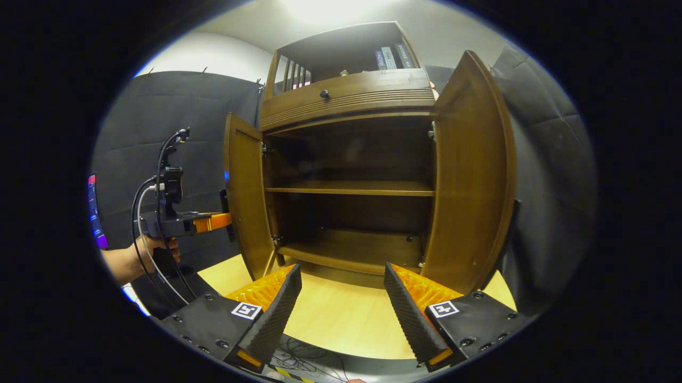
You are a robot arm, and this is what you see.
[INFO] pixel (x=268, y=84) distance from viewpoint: 0.517m
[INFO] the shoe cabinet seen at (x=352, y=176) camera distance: 0.832m
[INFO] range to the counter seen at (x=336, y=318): 0.372m
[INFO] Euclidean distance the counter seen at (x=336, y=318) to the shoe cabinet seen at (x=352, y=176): 0.693m
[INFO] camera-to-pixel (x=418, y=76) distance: 0.311m
